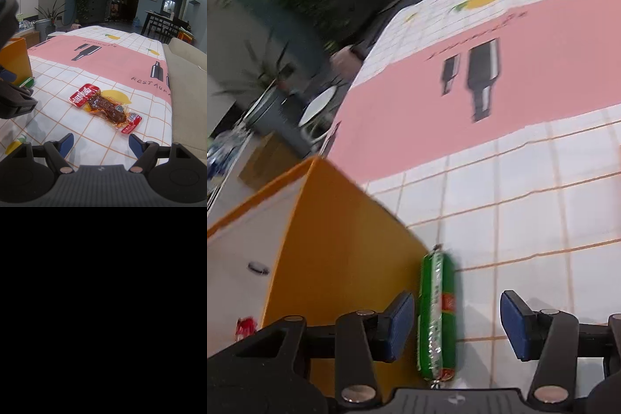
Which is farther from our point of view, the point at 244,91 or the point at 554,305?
the point at 244,91

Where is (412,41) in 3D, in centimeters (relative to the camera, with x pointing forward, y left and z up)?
(57.8, 1.1, 31.8)

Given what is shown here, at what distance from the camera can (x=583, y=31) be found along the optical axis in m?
0.30

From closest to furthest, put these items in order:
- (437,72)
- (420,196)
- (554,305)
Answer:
(554,305) → (420,196) → (437,72)

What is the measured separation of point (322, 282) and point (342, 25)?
309.4 centimetres

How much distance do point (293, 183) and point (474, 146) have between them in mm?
166

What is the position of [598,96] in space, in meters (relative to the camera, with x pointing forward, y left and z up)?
(0.234, -0.152, 0.096)

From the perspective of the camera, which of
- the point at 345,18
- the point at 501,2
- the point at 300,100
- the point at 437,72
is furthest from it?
the point at 345,18

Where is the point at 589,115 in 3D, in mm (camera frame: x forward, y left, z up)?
(228, -137, 75)

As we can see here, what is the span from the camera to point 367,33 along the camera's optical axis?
2846 millimetres

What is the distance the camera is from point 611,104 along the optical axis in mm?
221

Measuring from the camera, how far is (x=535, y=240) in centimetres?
19.9

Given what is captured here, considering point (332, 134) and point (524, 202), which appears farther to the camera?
point (332, 134)

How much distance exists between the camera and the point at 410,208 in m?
0.29

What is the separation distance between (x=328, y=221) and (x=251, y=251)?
0.16 meters

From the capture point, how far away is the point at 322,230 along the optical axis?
159 mm

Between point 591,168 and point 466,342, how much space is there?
0.473 ft

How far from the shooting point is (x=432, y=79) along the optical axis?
16.58 inches

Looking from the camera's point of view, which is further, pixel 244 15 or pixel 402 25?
pixel 244 15

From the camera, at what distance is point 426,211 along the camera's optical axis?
0.908 ft

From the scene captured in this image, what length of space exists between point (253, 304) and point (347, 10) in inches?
122.73

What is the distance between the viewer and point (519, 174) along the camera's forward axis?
0.24m

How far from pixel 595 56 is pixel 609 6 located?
0.415ft
